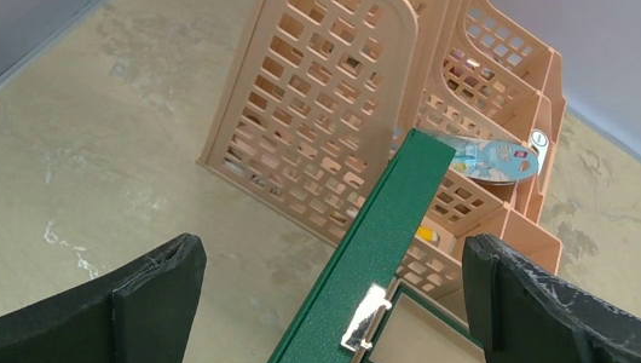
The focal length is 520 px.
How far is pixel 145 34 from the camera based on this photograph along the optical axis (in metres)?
0.515

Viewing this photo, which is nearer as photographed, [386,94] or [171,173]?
[386,94]

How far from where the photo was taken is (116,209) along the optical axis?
0.436 meters

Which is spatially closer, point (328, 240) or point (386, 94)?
point (386, 94)

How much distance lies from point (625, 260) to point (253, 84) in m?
0.513

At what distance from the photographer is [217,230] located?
0.457 meters

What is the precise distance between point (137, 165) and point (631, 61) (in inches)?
23.19

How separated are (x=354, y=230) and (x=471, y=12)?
0.434 m

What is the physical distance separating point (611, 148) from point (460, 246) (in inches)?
13.16

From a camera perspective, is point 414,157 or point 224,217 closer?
point 414,157

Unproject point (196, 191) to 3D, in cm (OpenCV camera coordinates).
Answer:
(-10.7, 0.8, 46.6)

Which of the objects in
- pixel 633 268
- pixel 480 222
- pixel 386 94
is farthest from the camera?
pixel 633 268

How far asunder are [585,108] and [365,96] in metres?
0.517

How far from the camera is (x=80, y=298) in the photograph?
9.9 centimetres

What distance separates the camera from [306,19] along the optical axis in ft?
0.954

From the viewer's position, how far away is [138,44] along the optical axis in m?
0.507

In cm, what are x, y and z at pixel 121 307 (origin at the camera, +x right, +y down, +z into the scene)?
(-3.6, 2.3, 10.0)

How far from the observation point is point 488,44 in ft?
2.004

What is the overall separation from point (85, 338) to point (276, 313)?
1.202 feet

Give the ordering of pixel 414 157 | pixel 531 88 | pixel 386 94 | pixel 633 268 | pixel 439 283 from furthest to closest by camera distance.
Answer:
pixel 633 268 → pixel 531 88 → pixel 439 283 → pixel 386 94 → pixel 414 157

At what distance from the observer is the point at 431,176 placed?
0.900ft

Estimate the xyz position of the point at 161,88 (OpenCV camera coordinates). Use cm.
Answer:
(-14.7, -8.7, 49.6)

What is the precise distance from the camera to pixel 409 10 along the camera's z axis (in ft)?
0.830
